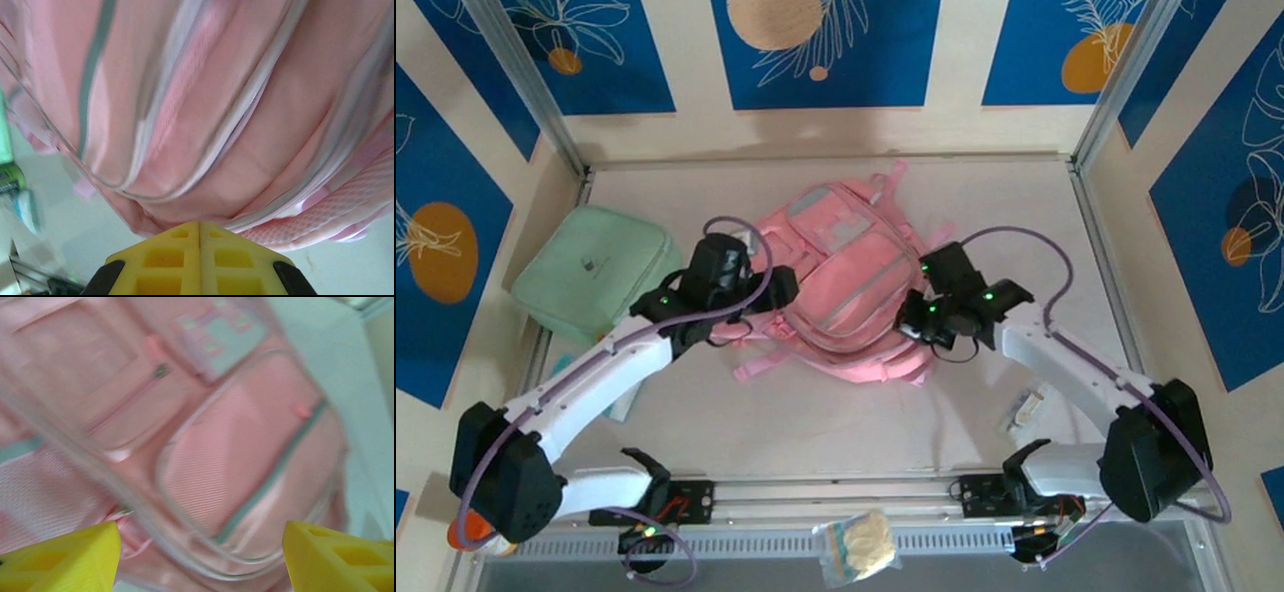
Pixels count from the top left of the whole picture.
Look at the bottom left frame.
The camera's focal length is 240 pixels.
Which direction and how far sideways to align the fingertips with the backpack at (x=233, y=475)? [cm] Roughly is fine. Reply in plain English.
The off-center distance of the backpack at (x=233, y=475) from the gripper centerline is 3 cm to the right.
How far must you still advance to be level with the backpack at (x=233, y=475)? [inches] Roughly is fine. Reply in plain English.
Along where the gripper points, the separation between its tips and the backpack at (x=233, y=475) is 5 in.
